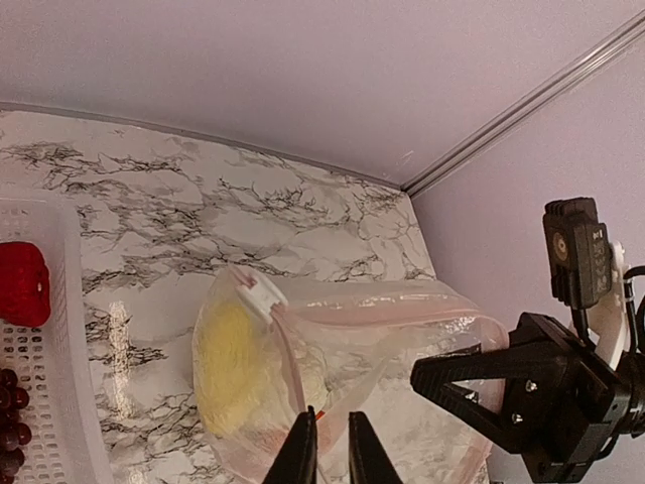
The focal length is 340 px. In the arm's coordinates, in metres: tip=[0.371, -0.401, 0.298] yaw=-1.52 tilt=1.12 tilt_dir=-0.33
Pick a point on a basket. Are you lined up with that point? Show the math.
Basket: at (47, 355)
Spot straight below the gripper: (162, 422)
Error right in the image: about -0.130 m
Error up in the image: about 0.040 m
Image right, in the arm's axes = (cos(yaw), sin(yaw)) = (cos(-1.52), sin(-1.52)) = (0.051, -0.999)
Image up, in the arm's axes = (-sin(yaw), cos(yaw)) = (0.999, 0.051)
Move = error right * image right + error up * image up = -0.130 * (0.051, -0.999) + 0.040 * (0.999, 0.051) = (0.033, 0.132) m
Target = tip + move = (0.371, -0.401) + (0.033, 0.132) = (0.404, -0.269) m
Distance to move = sqrt(0.033^2 + 0.132^2) = 0.136 m
Lined up (within 0.02 m)? 0.136 >= 0.02, so no
